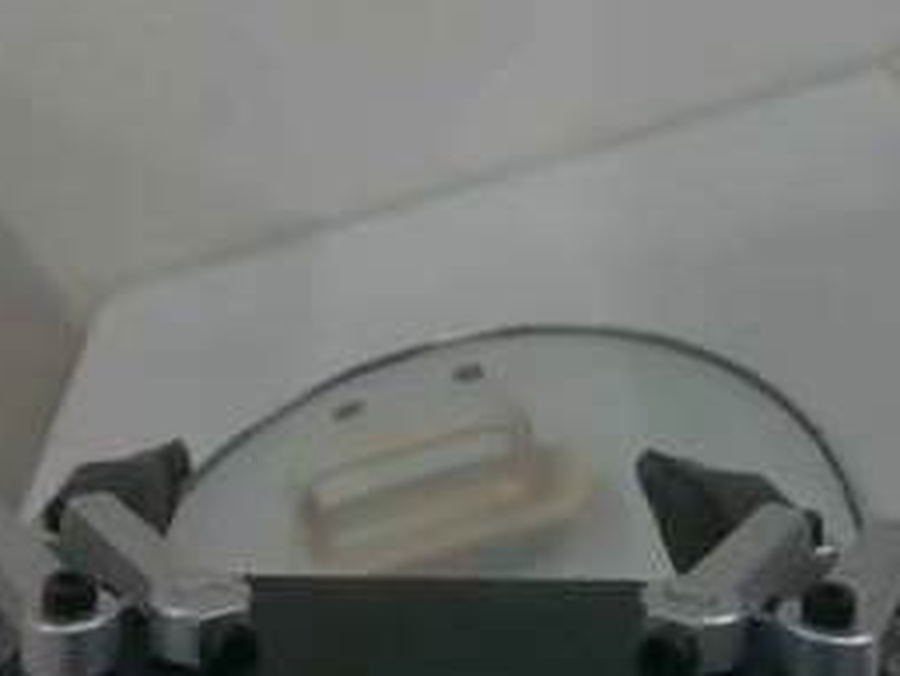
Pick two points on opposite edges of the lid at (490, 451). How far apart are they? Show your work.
Physical size ≈ 25.4 cm
Edges: (222, 451), (828, 451)
Size in the image = 828 - 222 = 606 px
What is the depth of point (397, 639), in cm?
15.3
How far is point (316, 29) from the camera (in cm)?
64.4
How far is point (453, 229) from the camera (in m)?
0.636
